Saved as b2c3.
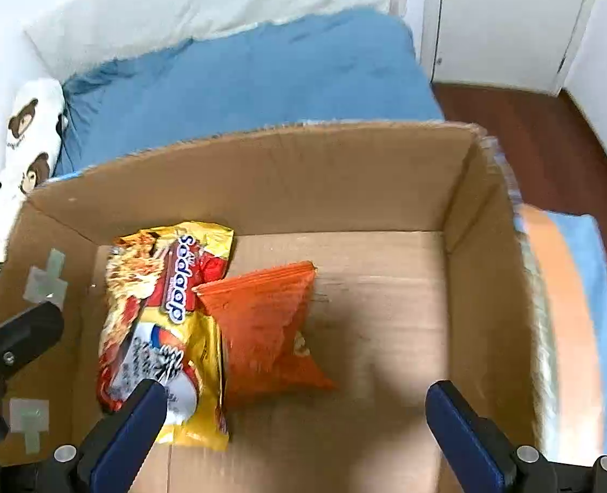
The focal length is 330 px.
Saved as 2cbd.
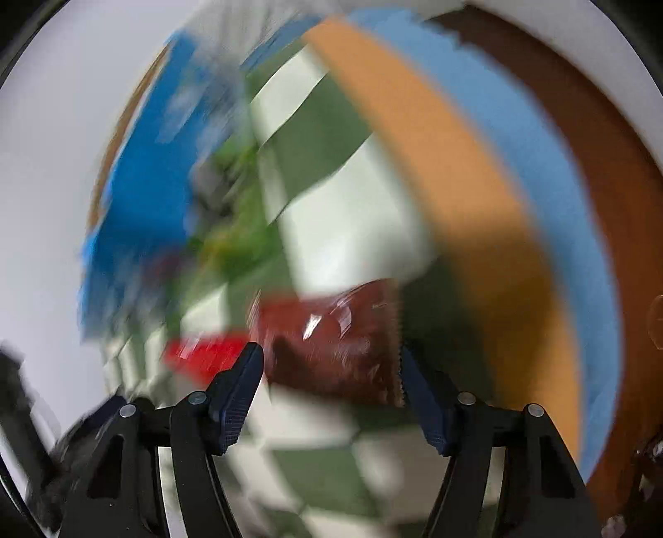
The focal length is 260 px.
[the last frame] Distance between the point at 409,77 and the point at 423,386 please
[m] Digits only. 0.151
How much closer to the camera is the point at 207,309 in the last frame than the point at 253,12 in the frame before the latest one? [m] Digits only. 0.842
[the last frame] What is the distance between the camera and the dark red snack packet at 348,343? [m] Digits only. 0.114
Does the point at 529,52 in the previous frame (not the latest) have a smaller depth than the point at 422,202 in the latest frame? no
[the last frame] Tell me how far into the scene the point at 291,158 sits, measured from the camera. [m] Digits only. 0.157
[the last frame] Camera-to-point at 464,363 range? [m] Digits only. 0.095
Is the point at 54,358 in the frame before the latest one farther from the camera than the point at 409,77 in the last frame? yes
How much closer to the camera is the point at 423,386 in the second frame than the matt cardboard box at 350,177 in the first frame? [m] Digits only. 0.107
